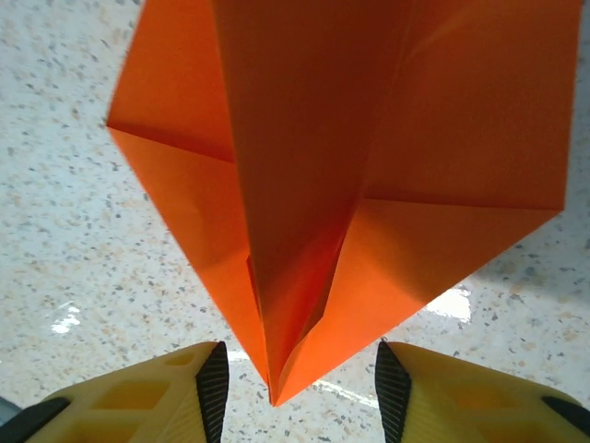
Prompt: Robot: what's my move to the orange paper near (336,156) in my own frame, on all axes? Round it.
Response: 1 centimetre right, then 5 centimetres up, then 2 centimetres forward

